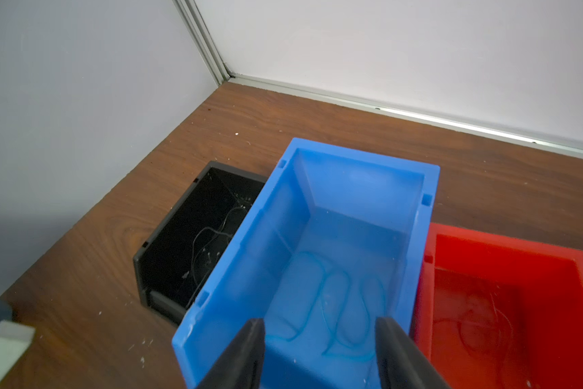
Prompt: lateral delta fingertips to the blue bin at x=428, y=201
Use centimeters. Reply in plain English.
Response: 10.3 cm to the right, roughly.

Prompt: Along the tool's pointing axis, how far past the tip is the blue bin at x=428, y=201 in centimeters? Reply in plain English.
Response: 11.9 cm ahead.

